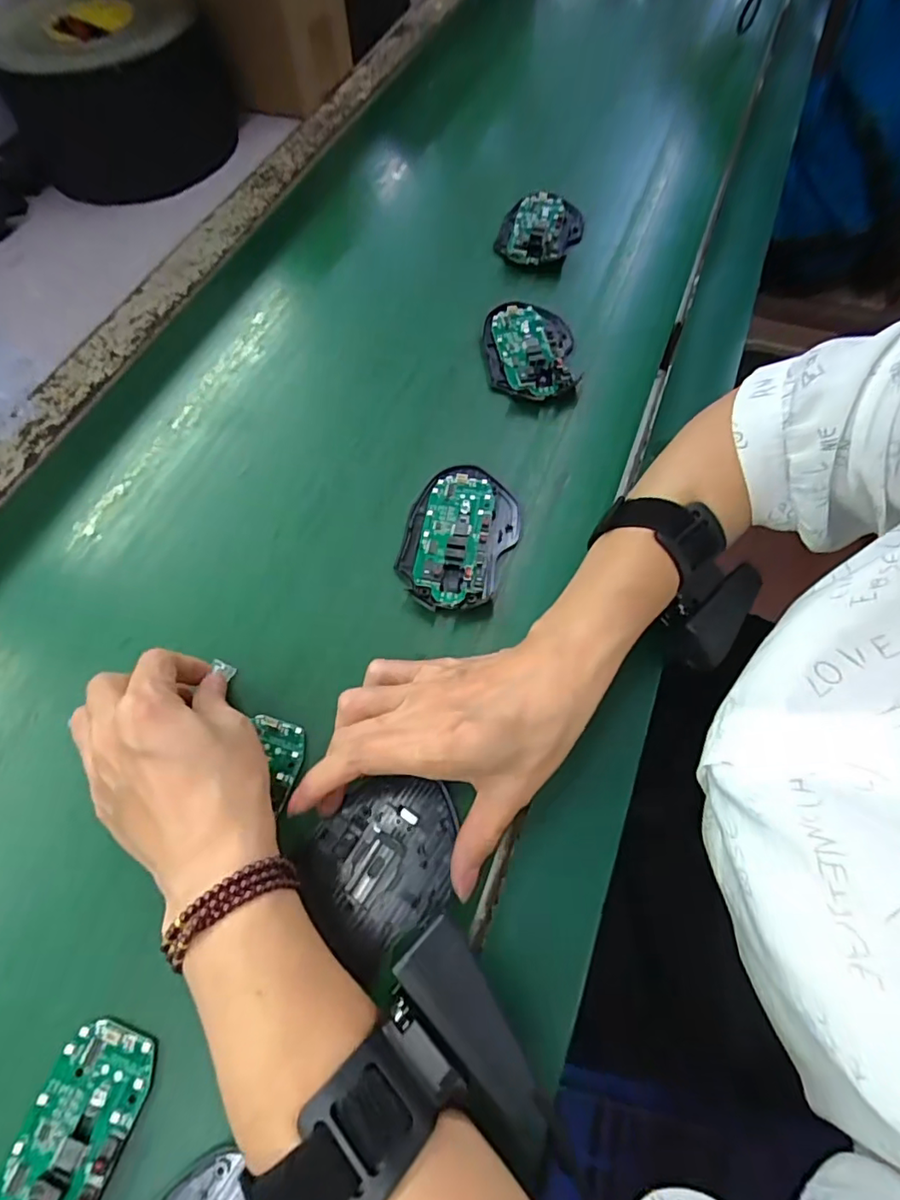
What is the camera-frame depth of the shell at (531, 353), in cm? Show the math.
Opposite edges: (529, 304), (529, 402)
Real size across the view ≈ 8.2 cm
Apparent size = 402 − 304 = 98 px
Focal length ≈ 560 px
Depth = focal length × real size / apparent size = 560 × 8.2 / 98 = 46.9 cm
